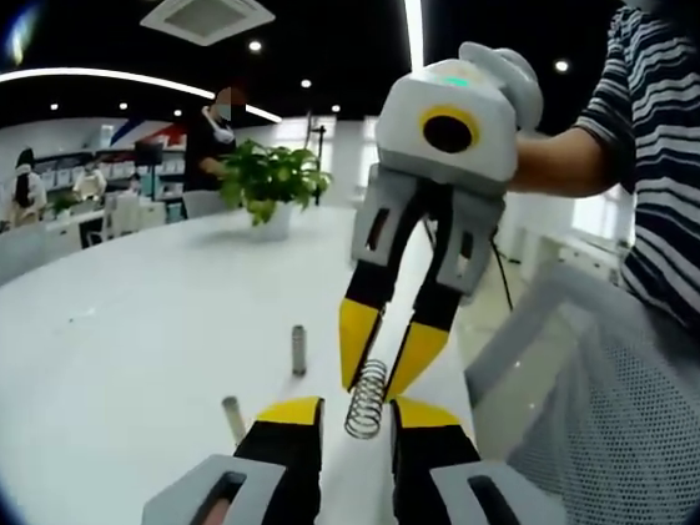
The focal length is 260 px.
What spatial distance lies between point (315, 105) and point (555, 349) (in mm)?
5333

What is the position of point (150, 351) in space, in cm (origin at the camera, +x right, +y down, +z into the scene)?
(-25.0, 10.5, 24.6)

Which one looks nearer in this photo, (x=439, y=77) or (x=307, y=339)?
(x=439, y=77)

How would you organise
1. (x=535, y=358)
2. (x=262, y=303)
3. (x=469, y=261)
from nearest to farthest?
1. (x=469, y=261)
2. (x=535, y=358)
3. (x=262, y=303)

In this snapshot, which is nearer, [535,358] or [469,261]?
[469,261]

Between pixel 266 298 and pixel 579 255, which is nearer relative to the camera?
pixel 266 298

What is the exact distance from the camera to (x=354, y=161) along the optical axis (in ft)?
14.995

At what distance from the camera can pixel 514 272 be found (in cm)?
359.2

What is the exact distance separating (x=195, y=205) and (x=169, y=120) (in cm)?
445.8

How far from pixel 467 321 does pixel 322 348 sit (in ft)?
7.199

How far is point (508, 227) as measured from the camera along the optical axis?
421.6cm

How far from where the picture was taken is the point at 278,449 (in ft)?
0.206

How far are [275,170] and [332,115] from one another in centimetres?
452.4

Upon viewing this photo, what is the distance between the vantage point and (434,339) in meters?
0.122

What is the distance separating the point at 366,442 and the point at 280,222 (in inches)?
28.52

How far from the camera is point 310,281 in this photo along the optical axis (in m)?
0.519

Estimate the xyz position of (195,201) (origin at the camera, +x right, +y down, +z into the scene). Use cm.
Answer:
(-84.6, -34.2, 124.4)

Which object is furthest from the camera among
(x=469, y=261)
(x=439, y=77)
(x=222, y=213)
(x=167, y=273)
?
(x=222, y=213)

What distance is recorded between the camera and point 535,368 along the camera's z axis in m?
0.208

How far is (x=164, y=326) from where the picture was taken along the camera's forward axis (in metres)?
0.304

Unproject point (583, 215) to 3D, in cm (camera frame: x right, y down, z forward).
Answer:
(359.9, -80.5, 286.4)

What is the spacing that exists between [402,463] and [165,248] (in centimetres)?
86.5

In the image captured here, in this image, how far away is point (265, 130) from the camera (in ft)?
15.662
